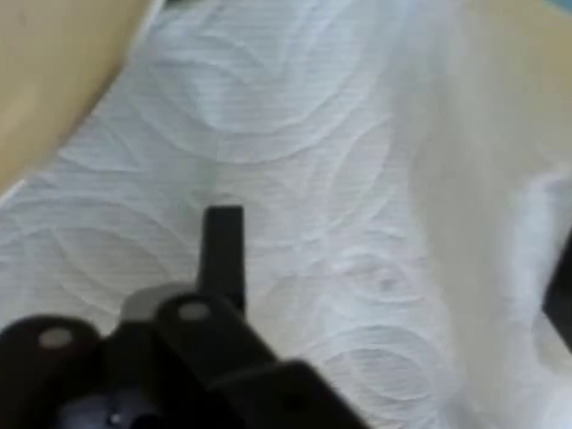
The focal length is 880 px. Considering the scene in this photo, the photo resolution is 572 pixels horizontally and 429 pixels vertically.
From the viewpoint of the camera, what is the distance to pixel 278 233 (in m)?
0.181

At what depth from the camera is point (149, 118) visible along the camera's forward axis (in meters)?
0.162

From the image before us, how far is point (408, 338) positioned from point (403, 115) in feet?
0.182

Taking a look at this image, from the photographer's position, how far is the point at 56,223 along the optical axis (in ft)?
0.561

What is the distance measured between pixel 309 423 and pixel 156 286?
0.082 metres

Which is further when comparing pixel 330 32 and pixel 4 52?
pixel 330 32

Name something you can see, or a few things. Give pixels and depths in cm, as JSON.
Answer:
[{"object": "napkin", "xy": [283, 189], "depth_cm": 17.5}]

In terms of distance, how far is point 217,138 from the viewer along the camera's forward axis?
0.167m

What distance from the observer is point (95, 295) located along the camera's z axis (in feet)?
0.594

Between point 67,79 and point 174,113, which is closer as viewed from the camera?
point 67,79

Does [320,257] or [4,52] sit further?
[320,257]

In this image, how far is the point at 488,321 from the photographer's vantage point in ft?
0.586

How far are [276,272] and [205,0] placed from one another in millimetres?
61

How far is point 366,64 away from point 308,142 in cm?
1.9

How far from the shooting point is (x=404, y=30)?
0.521 feet

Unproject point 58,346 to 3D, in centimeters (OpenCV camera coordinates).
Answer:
(-2.9, 1.7, 11.3)

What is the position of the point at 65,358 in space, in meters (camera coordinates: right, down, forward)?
(-0.028, 0.018, 0.111)

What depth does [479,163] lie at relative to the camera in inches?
6.33
